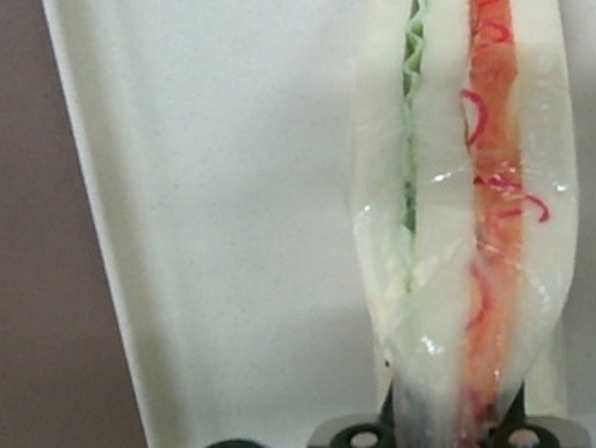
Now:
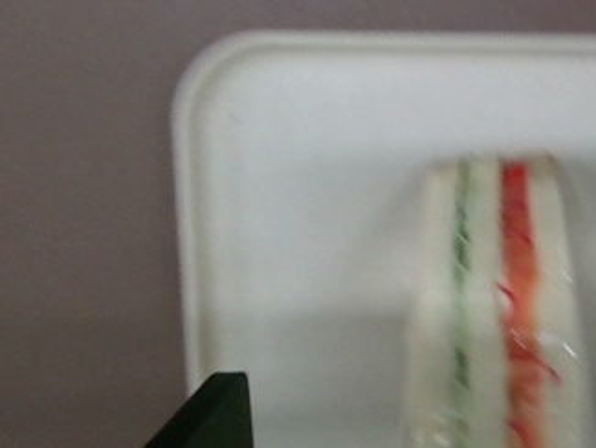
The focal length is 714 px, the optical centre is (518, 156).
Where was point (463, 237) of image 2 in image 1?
[409, 17]
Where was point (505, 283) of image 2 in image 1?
[465, 59]
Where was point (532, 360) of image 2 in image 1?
[512, 163]
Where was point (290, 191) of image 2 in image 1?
[196, 8]
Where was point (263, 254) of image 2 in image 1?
[174, 96]
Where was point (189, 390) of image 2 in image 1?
[110, 279]
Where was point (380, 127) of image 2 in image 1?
out of view
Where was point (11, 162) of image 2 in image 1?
out of view
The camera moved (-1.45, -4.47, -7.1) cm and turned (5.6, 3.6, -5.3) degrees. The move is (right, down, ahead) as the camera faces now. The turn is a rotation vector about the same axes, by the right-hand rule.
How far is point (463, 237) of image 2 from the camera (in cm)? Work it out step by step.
In image 1: (409, 17)
Lens distortion: small
With the camera's turn undone = (409, 17) rotated by (-5.6, -3.6, 5.3) degrees = (375, 76)
Disparity in y = 76 - 237 = -161 px
Pixels from centre = 76 - 156 = -80 px
Depth = (focal length * move down - pixels from centre * move ahead) / disparity = (714 * (-4.47) - (-80) * (-7.1)) / (-161) = (-3191.58 - 568) / (-161) = -3759.58 / (-161) = 23.4 cm
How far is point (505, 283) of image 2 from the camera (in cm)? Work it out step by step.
In image 1: (465, 59)
Lens distortion: small
With the camera's turn undone = (465, 59) rotated by (-5.6, -3.6, 5.3) degrees = (426, 122)
Disparity in y = 122 - 283 = -161 px
Pixels from centre = 122 - 156 = -34 px
Depth = (focal length * move down - pixels from centre * move ahead) / disparity = (714 * (-4.47) - (-34) * (-7.1)) / (-161) = (-3191.58 - 241.4) / (-161) = -3432.98 / (-161) = 21.3 cm
